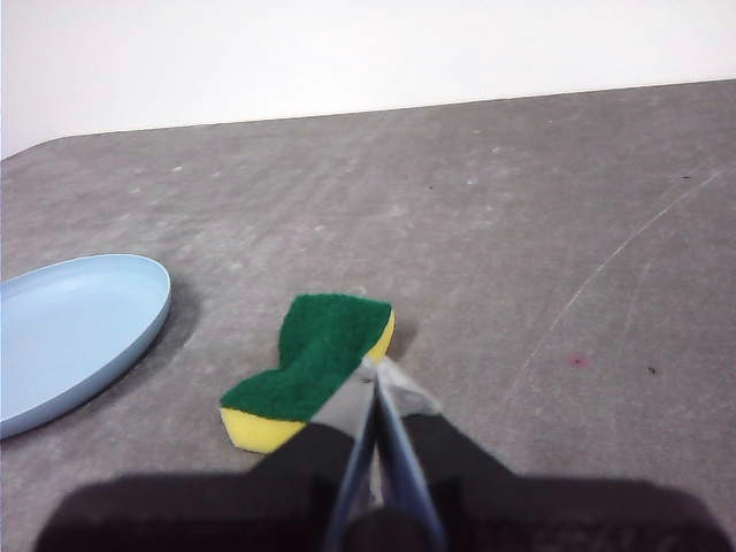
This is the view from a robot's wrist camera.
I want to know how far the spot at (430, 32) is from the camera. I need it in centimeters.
approximately 72.4 centimeters
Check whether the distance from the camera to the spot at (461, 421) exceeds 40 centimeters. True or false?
false
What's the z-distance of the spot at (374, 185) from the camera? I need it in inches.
approximately 21.9 inches
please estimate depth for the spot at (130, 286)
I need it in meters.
approximately 0.434 meters
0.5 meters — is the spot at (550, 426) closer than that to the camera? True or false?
true
